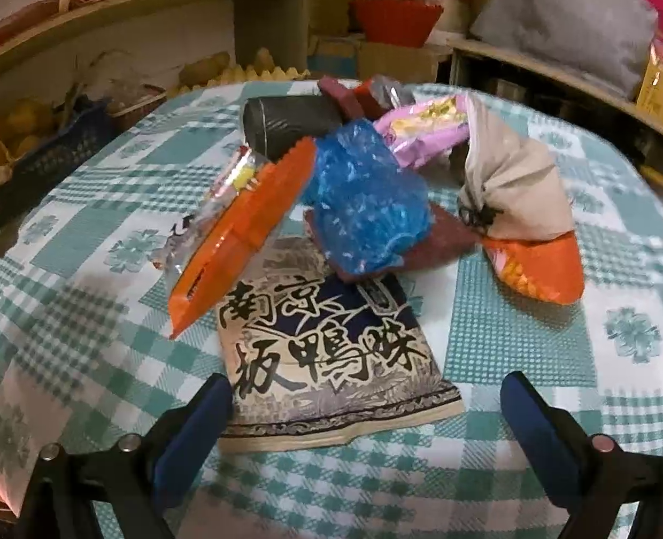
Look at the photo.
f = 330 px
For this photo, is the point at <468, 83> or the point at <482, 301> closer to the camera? It's the point at <482, 301>.
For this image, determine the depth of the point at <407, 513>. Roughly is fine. Close to 9 centimetres.
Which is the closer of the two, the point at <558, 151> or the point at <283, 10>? I'd say the point at <558, 151>.
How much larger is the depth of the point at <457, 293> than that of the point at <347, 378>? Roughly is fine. Close to 5 centimetres.
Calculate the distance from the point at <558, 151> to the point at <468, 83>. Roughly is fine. Around 55 centimetres, point to point.
